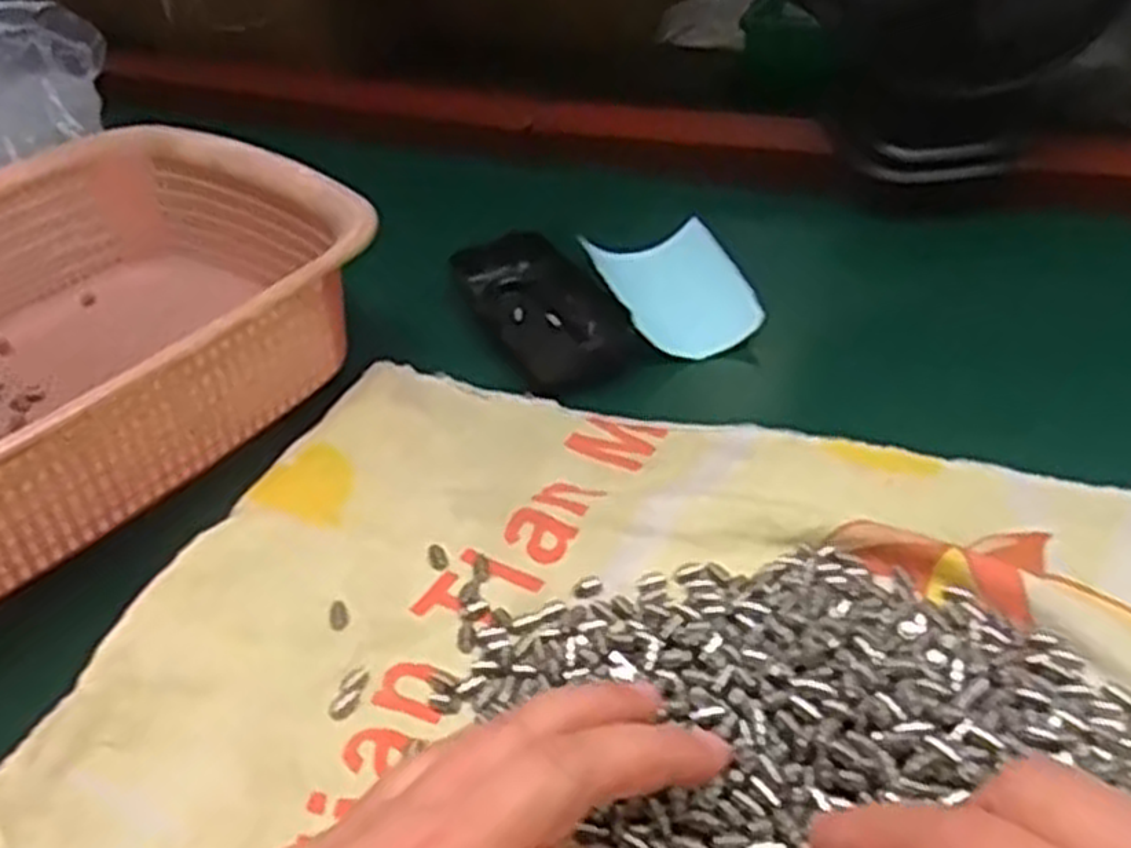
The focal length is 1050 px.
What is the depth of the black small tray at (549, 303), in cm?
49.0
